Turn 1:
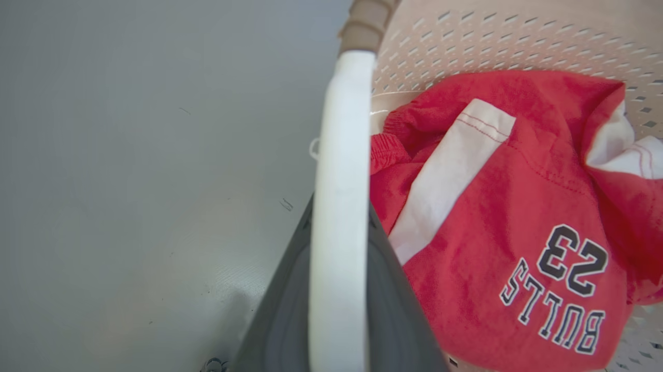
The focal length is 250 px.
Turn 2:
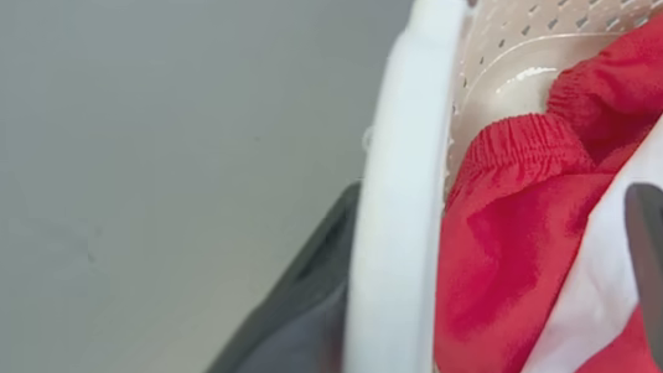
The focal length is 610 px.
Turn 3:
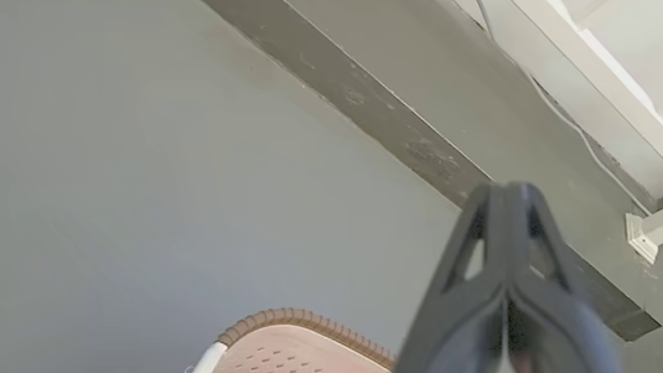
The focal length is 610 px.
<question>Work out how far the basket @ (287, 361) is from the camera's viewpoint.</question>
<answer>approximately 473 mm</answer>
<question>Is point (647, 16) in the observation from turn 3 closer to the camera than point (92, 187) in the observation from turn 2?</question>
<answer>no</answer>
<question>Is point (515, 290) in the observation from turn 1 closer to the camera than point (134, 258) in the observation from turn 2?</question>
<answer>yes</answer>
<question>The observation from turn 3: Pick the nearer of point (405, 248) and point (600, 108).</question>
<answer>point (405, 248)</answer>
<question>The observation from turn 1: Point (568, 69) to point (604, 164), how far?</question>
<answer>approximately 59 mm</answer>
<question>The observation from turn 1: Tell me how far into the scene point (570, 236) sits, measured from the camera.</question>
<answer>approximately 125 mm</answer>
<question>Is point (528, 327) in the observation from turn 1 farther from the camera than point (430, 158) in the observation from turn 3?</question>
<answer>no</answer>
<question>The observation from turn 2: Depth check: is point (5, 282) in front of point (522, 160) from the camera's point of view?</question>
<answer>no</answer>
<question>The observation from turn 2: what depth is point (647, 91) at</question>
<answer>approximately 165 mm</answer>
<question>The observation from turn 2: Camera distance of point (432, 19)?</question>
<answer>approximately 89 mm</answer>
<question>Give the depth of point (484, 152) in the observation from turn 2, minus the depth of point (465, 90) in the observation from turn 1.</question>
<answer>29 mm</answer>
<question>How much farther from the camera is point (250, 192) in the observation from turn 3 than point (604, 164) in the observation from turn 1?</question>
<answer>513 mm</answer>
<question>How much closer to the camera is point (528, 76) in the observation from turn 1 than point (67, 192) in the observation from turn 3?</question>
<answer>397 mm</answer>
